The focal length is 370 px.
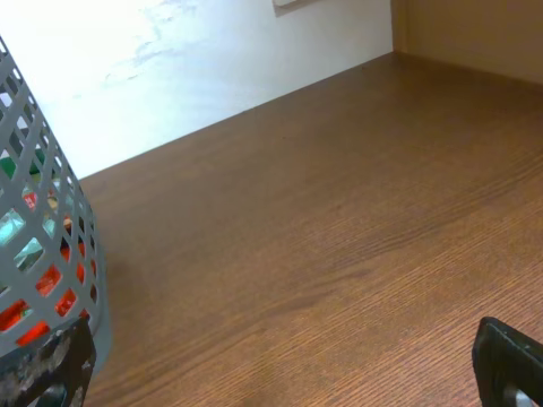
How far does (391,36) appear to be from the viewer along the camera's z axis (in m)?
0.69

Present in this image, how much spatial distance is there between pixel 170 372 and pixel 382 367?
155 mm

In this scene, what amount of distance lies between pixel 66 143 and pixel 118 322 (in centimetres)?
34.3

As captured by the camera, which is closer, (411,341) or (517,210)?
(411,341)

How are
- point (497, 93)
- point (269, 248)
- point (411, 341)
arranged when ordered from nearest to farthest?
point (411, 341)
point (269, 248)
point (497, 93)

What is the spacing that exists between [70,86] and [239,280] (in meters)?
0.39

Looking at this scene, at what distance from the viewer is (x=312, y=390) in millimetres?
240

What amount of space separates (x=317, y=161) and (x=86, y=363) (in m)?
0.40

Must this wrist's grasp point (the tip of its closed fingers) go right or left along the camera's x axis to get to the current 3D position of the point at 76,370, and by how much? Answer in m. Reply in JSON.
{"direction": "left", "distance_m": 0.049}

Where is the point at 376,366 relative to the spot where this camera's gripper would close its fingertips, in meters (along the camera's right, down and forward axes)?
(0.066, 0.075, 0.147)

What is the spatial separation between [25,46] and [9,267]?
39.6 cm

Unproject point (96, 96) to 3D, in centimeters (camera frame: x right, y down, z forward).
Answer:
(-25.4, -15.6, 54.2)

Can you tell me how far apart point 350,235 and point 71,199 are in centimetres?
26.4

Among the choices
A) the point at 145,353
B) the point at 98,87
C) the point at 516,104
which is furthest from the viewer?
the point at 98,87

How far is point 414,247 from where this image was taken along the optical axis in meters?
0.31

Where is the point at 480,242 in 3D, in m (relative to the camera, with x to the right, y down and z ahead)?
(0.176, 0.033, 0.300)

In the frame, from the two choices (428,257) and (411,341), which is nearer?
(411,341)

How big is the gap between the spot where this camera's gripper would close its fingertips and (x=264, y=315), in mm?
210

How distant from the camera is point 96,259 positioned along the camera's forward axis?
359 millimetres

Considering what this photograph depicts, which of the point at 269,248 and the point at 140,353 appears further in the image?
the point at 269,248

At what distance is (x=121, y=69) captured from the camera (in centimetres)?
53.8

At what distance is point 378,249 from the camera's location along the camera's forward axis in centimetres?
32.2

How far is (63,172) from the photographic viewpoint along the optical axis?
1.196 ft

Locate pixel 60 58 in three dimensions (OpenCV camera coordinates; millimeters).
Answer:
(-284, -196, 502)

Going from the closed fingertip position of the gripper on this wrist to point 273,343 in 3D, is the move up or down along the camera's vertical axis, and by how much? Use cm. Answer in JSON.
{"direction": "down", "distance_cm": 7.0}

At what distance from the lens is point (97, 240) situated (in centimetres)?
40.5

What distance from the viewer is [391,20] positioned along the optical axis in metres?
0.68
